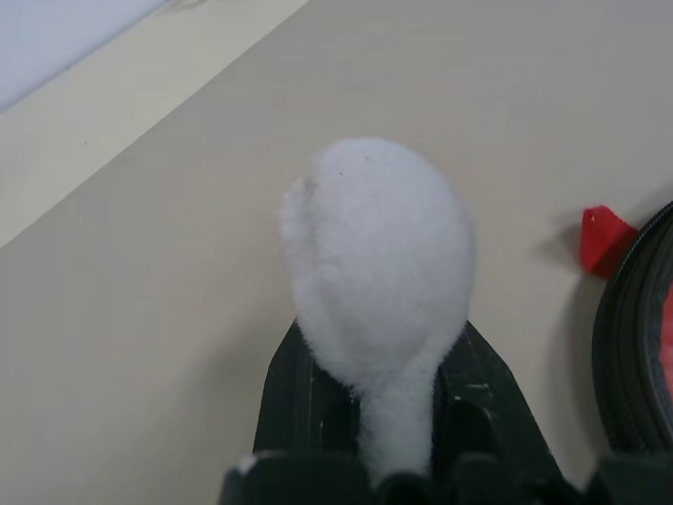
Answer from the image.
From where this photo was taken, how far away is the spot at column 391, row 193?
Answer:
I'd estimate 6.6 centimetres.
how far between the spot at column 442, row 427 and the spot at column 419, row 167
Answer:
Straight line: 4.3 centimetres.
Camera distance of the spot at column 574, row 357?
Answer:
Its depth is about 14.5 centimetres.
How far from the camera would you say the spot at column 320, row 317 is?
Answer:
Looks like 6.4 centimetres.
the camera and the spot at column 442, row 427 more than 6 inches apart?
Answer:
No
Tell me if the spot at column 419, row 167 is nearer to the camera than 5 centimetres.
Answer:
No
